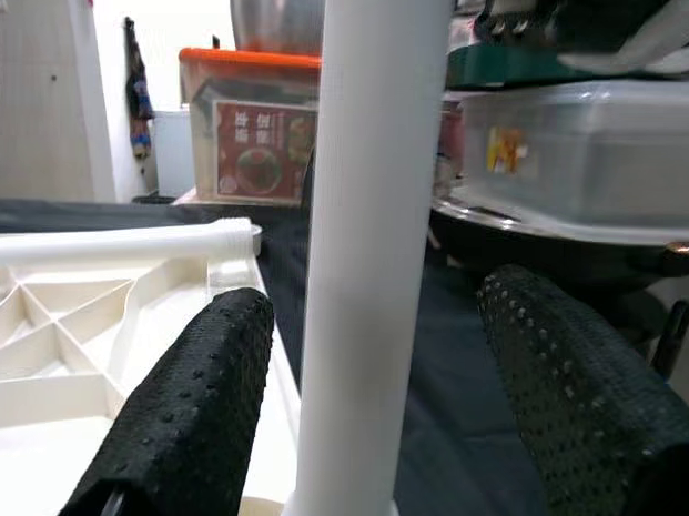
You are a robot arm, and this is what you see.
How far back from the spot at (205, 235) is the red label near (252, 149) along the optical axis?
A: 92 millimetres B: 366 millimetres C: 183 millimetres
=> B: 366 millimetres
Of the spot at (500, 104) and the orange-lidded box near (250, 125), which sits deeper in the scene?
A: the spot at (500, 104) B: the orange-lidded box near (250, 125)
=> B: the orange-lidded box near (250, 125)
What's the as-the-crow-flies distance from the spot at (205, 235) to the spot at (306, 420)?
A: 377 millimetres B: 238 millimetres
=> A: 377 millimetres
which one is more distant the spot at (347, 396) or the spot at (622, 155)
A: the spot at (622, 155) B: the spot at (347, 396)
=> A: the spot at (622, 155)
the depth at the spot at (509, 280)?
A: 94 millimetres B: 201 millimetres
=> A: 94 millimetres
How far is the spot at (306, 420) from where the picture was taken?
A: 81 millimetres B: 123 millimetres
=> B: 123 millimetres
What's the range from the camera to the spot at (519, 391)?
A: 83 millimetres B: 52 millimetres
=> A: 83 millimetres
